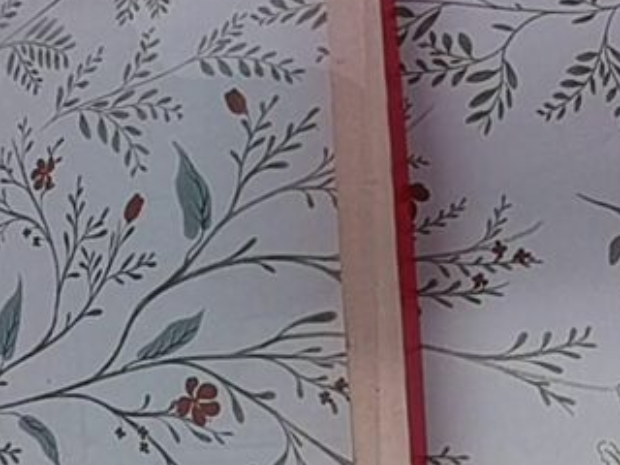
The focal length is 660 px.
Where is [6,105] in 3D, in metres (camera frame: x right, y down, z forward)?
(-0.126, -0.052, 0.251)

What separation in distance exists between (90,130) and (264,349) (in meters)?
0.104

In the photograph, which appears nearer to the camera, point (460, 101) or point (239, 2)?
point (460, 101)

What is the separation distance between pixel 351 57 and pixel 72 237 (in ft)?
0.387

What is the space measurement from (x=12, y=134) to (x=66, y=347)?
89mm

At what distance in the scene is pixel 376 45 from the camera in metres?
0.187

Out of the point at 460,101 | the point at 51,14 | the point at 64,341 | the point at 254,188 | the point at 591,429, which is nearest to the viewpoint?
the point at 591,429

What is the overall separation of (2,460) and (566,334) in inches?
8.39

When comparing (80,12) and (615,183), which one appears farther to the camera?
(80,12)

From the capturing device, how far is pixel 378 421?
0.565ft

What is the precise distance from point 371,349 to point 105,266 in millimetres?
101

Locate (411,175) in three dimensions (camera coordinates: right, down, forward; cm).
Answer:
(2.9, -1.6, 18.7)

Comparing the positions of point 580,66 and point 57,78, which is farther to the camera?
point 57,78

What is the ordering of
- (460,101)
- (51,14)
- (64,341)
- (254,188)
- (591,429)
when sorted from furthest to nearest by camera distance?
(51,14)
(64,341)
(254,188)
(460,101)
(591,429)

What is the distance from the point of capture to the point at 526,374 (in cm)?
16.9

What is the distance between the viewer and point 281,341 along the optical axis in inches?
7.71

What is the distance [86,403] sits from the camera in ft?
0.724

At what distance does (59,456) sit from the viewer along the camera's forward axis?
223 mm

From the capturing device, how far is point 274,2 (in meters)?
0.210

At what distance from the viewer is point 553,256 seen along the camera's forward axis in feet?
0.558

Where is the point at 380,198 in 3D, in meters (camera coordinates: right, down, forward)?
(0.019, -0.009, 0.181)

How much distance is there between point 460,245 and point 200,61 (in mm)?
107

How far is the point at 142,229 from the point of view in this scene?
0.218 m
